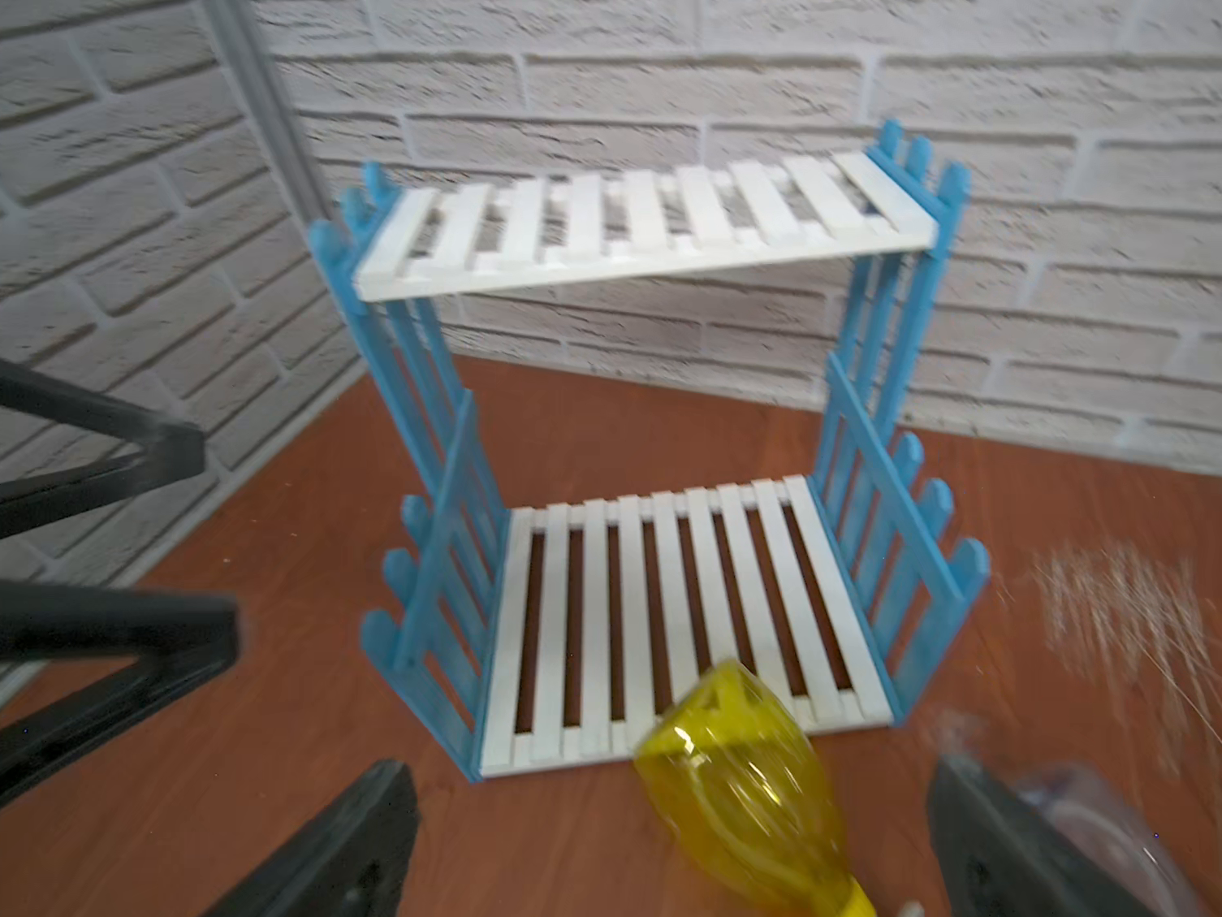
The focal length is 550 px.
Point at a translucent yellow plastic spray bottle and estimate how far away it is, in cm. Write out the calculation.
Position in the image: (744, 792)
Endpoints: (713, 878), (836, 802)
Size in pixels = √((836 - 713)² + (878 - 802)²) = 145 px
Real size ≈ 7.5 cm
Depth = focal length · real size / size in pixels = 550 · 7.5 / 145 = 28.4 cm
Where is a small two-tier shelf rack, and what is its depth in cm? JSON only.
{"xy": [667, 608], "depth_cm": 44.3}
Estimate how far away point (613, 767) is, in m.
0.376
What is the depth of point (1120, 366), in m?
0.518
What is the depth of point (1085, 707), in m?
0.392
